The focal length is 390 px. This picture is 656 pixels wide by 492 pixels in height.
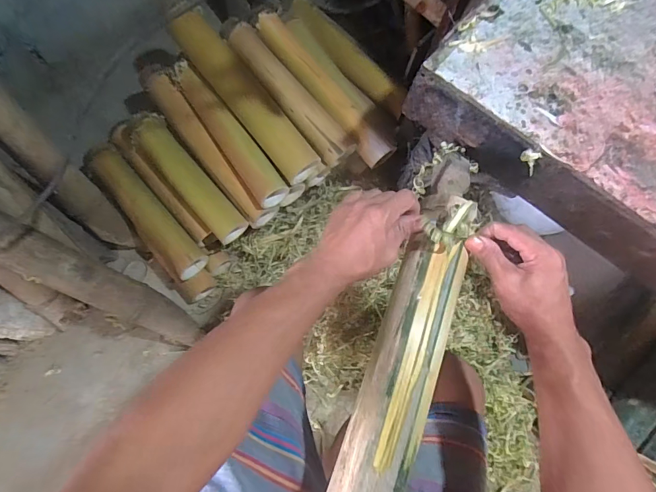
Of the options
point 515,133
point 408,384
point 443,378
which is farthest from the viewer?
point 443,378

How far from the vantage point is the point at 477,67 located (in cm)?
52.1

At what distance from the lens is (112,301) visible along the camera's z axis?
71.2cm

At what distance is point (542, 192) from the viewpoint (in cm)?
55.8

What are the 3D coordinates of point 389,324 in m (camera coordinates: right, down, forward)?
(0.065, 0.083, 0.414)

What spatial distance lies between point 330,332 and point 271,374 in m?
0.492

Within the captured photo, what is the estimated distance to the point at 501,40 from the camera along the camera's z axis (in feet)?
1.771

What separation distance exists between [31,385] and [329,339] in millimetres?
620

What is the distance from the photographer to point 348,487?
348mm

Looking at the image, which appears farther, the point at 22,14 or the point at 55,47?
the point at 55,47

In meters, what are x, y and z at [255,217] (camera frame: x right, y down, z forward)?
(-0.152, -0.060, 0.806)

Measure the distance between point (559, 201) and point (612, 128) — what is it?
107 millimetres

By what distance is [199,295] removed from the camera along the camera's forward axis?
88.1 cm

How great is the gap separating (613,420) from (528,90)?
0.398 meters

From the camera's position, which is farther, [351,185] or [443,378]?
[351,185]

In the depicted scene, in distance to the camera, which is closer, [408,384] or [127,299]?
[408,384]

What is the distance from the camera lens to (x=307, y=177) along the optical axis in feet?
2.710

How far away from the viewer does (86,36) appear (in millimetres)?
1030

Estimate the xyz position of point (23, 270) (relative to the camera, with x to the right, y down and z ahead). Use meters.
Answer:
(-0.490, 0.039, 0.612)

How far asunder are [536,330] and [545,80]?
0.340 metres

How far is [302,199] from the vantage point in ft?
3.069

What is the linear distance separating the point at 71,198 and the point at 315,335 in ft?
1.835

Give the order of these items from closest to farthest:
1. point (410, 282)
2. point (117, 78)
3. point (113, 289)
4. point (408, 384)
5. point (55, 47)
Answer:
1. point (408, 384)
2. point (410, 282)
3. point (113, 289)
4. point (55, 47)
5. point (117, 78)
